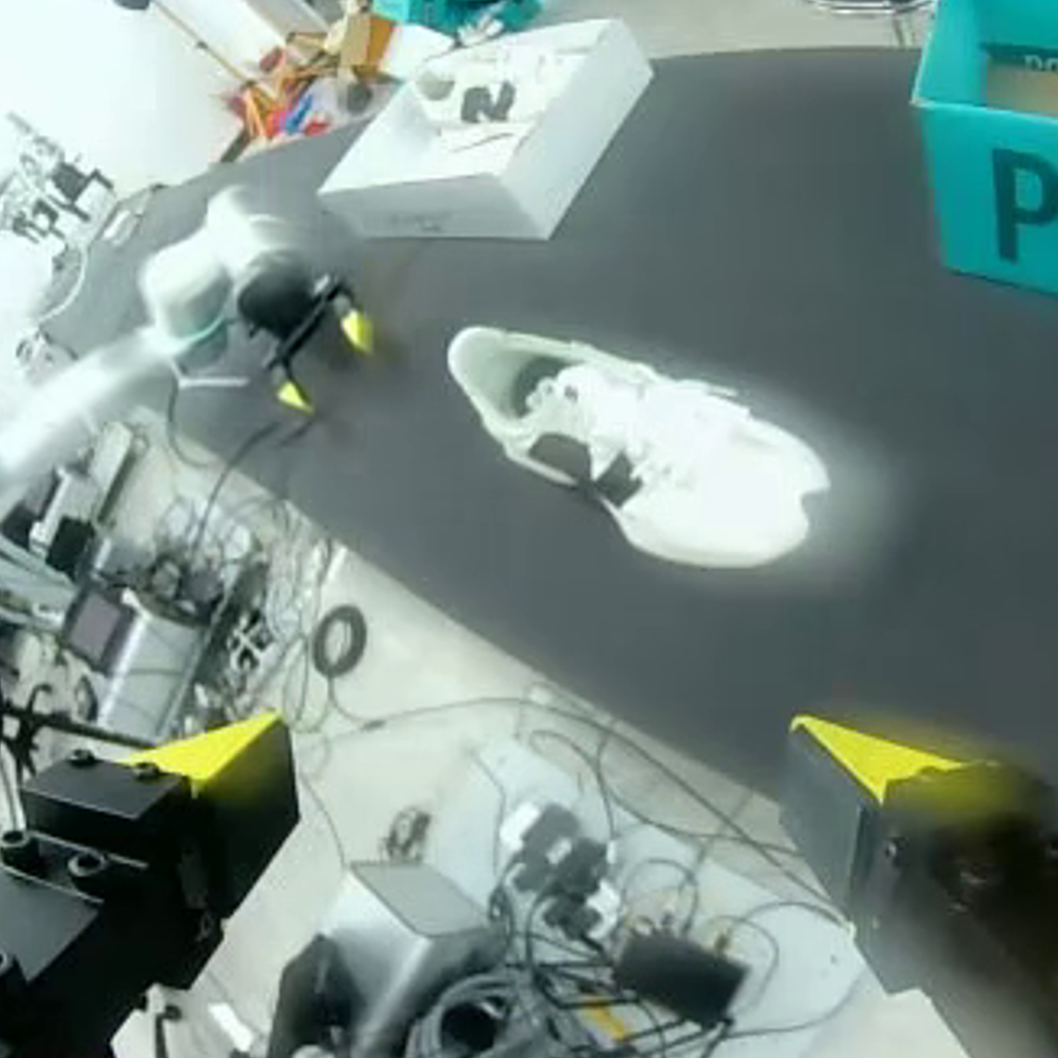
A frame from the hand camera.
Which one, the white shoebox or the shoe, is not the rightmost of the two?
the white shoebox
From the camera's view, which side of the shoe faces away from the white shoebox, left or right, so a sideways reach there won't hit the white shoebox?
right
A shout from the camera bounces off each object. Which of the white shoebox or the shoe sends its echo back slower?
the white shoebox
